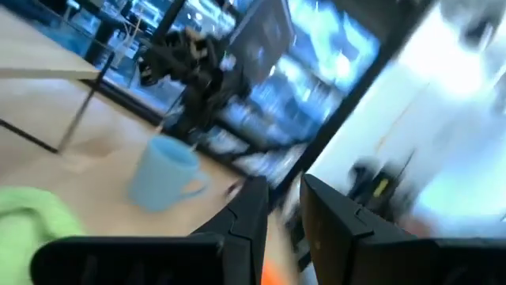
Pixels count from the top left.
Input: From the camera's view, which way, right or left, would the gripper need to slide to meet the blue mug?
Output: left
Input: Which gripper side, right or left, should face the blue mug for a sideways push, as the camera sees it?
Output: left
